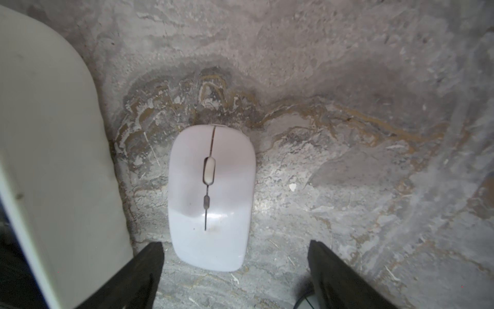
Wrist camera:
the mouse at (211, 164) aperture needed (centimetres) ... 5.6
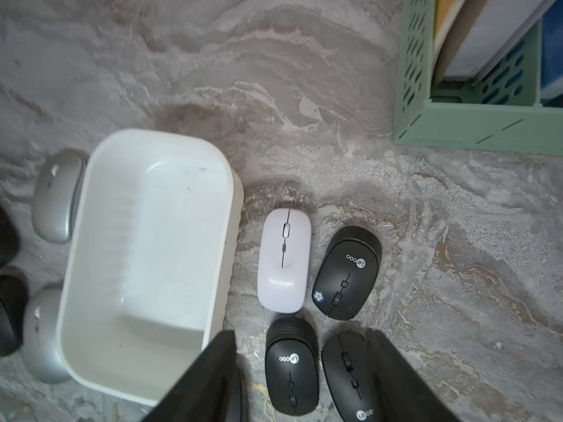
the black mouse at (349, 268) aperture needed (centimetres) ... 5.8
